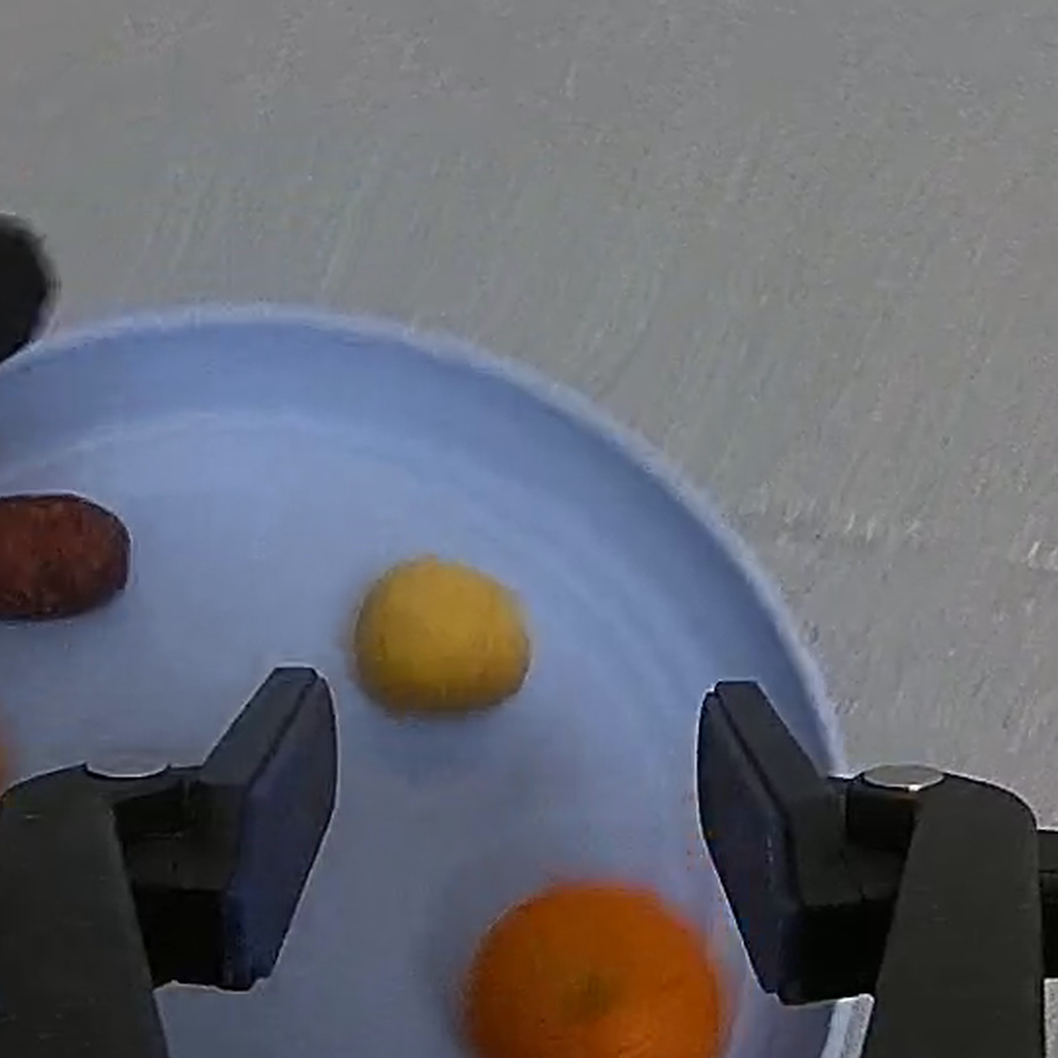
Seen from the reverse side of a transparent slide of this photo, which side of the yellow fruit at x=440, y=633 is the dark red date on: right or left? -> right
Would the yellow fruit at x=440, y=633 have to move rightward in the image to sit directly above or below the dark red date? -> no
